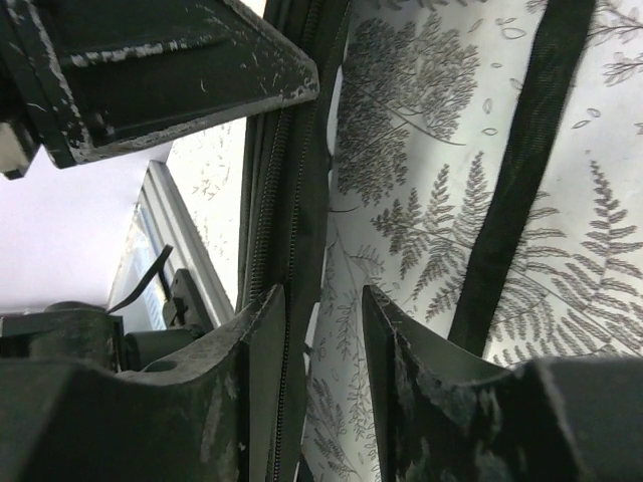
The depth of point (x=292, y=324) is 16 cm.
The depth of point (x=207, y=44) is 12 cm.
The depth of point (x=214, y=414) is 6 cm.
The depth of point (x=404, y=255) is 21 cm.
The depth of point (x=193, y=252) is 41 cm.
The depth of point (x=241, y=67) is 12 cm.
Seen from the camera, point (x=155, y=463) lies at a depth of 5 cm.
